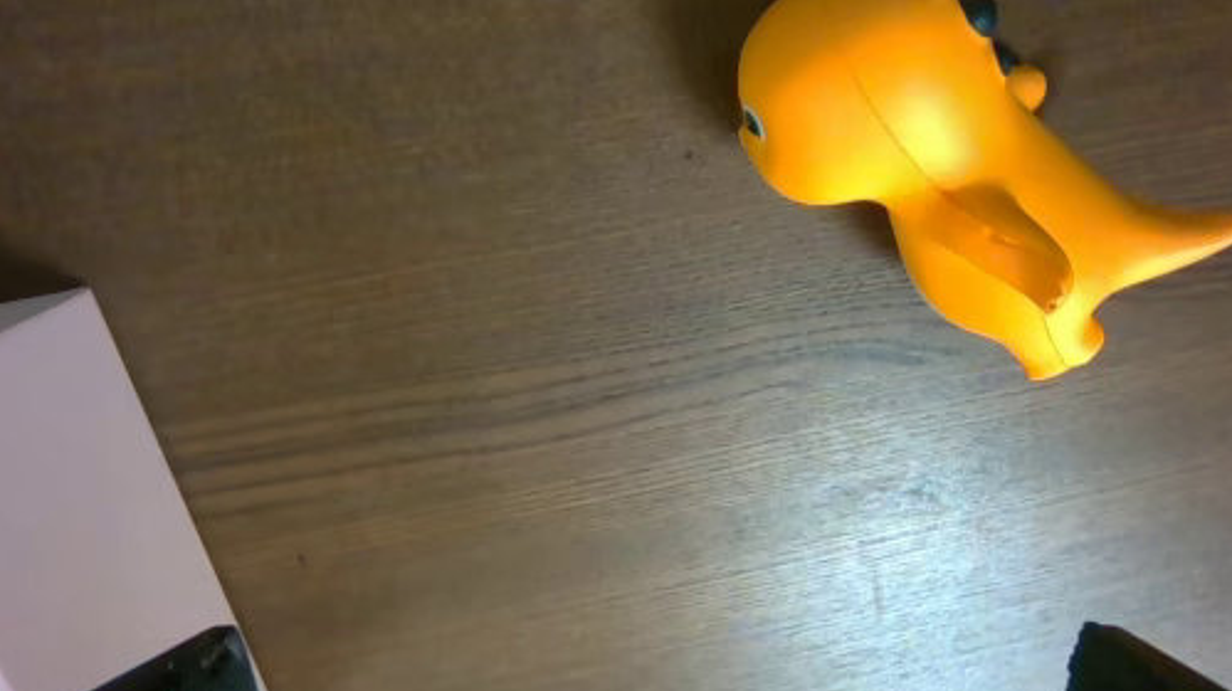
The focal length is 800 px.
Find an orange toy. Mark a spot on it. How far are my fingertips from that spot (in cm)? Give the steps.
Where the fingertips would meet: at (641, 673), depth ~ 9.5 cm
Orange toy: at (892, 99), depth ~ 19.9 cm
Forward = object depth - fingertip depth = 19.9 - 9.5 = 10.4 cm
Right of the fingertips ~ 6.2 cm
Down from the fingertips ~ -10.5 cm
Total distance = sqrt(forward**2 + right**2 + down**2) = sqrt(10.4**2 + 6.2**2 + (-10.5)**2) = 16.0 cm
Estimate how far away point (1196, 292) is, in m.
0.307
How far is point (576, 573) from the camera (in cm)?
30.5
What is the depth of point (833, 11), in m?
0.200
